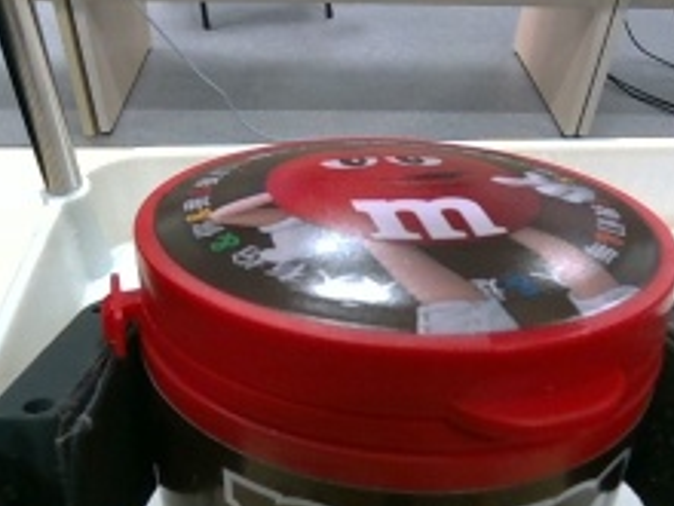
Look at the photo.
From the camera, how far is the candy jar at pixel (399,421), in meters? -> 0.058 m.
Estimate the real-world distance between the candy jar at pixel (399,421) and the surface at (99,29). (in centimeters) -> 166.5 cm.
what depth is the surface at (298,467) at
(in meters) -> 0.062 m.
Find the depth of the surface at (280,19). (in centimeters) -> 216.8 cm.
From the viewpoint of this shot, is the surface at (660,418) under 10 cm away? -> Yes.
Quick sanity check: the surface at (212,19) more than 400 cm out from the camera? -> No.
